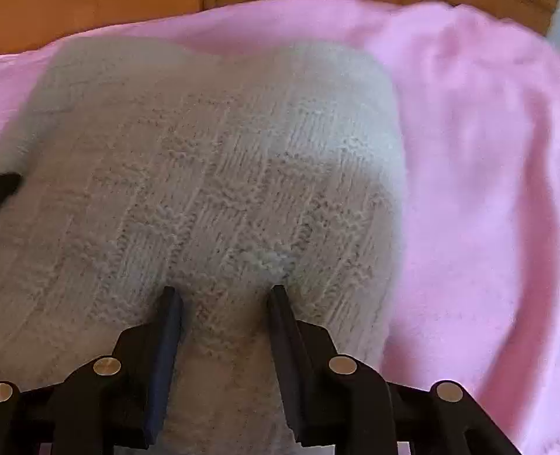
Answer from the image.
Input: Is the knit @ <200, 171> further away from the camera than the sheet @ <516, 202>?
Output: no
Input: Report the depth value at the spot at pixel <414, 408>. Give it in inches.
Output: 2.8 inches
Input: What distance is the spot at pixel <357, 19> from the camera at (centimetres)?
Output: 37.6 centimetres
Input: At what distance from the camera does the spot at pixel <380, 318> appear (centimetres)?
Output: 12.9 centimetres
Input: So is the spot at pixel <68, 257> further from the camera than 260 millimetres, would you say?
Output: no
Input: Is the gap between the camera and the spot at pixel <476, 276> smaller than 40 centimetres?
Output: yes
